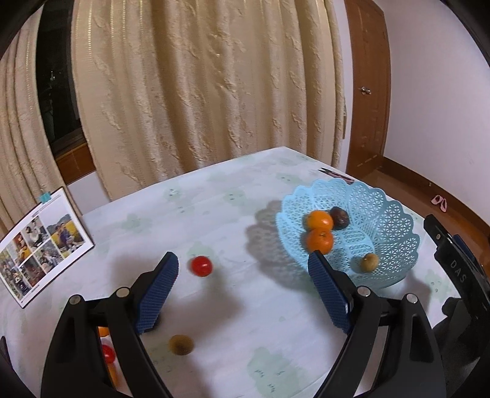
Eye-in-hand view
width across the tomato: 2.9cm.
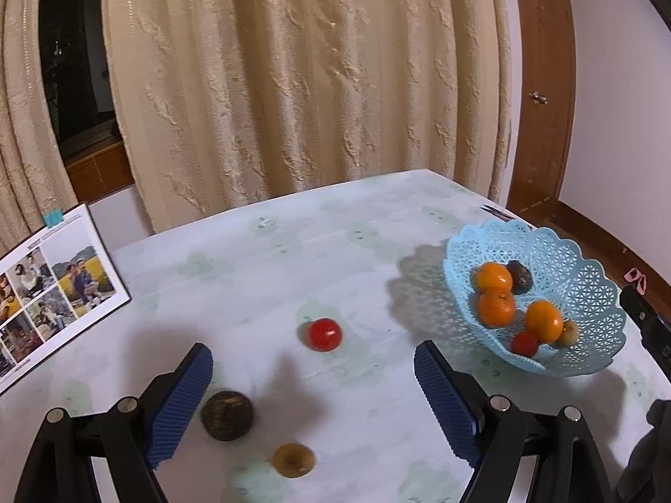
width across the smooth shiny red tomato: 2.9cm.
